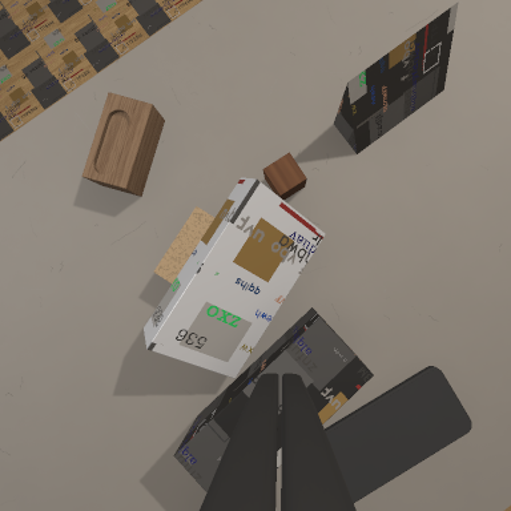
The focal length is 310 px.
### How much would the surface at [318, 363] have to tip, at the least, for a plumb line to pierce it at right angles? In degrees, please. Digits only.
0

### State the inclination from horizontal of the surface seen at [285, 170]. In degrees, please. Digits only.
0

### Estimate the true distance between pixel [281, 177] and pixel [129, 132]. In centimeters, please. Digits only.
14.8

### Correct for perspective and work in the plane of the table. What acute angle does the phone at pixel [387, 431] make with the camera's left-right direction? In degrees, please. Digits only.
30

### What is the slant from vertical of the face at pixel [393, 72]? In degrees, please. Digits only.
30

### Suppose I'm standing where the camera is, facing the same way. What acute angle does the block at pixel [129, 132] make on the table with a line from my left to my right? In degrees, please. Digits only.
74

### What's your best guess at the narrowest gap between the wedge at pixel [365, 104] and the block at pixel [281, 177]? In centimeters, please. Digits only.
6.2

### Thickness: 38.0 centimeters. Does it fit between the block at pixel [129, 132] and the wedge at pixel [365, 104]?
No

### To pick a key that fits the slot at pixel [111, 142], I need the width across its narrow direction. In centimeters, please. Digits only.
2.1

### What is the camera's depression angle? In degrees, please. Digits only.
84

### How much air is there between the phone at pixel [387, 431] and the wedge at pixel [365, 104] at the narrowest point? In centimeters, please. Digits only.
22.8

